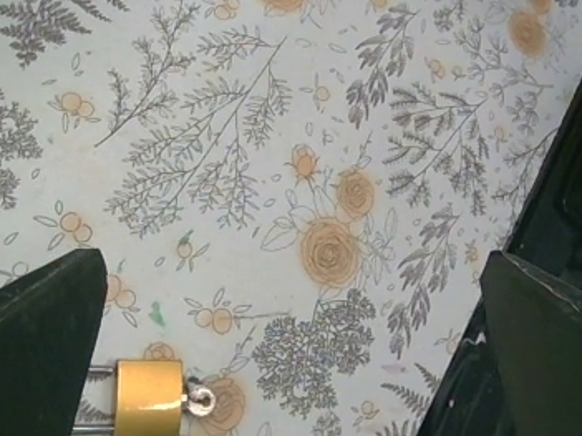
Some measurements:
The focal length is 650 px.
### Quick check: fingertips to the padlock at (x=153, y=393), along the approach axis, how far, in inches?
Still 1.5 inches.

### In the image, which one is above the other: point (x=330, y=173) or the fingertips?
Point (x=330, y=173) appears above the fingertips in the image.

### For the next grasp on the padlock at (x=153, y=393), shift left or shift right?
I'd say left.

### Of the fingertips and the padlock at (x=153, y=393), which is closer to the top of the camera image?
The fingertips are nearer the top of the camera image than the padlock at (x=153, y=393).

